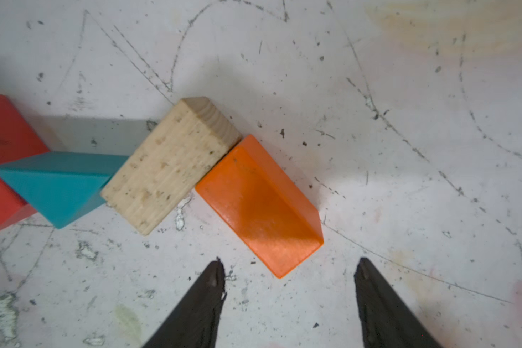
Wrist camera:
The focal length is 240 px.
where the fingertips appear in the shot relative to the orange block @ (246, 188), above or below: below
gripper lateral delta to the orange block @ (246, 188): left by 1.9 cm
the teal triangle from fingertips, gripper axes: left by 10.6 cm, up by 2.2 cm, forward by 2.7 cm
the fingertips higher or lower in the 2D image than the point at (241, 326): higher
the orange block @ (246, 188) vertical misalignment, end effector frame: up by 2.0 cm
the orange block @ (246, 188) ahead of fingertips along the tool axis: 2.5 cm
